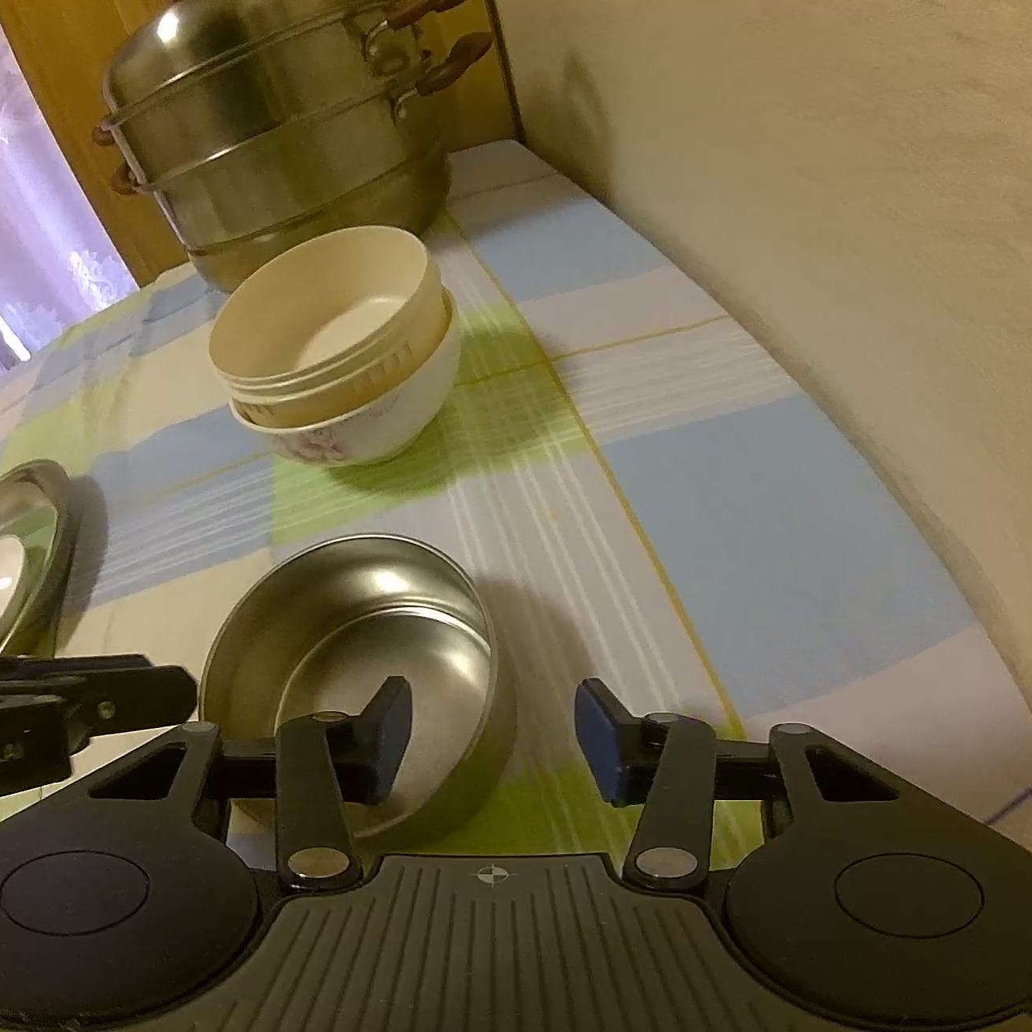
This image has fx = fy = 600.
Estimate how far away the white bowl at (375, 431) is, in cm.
28.6
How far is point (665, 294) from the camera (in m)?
0.35
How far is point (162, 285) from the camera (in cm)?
58.9
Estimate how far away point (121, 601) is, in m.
0.31
